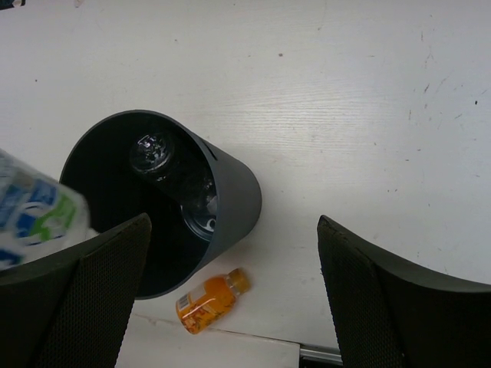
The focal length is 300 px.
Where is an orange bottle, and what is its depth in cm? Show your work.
Position in the image: (203, 306)
Opposite edges: (181, 320), (246, 277)
Size in the image = sqrt((246 - 181)^2 + (320 - 277)^2) = 78 px
Physical size: about 12.1 cm
Depth = focal length * physical size / size in the image = 300 * 12.1 / 78 = 46.5 cm
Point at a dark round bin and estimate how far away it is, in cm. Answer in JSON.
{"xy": [97, 172], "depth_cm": 36.6}
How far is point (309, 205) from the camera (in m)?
0.492
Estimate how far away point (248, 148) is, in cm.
52.3
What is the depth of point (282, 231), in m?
0.503
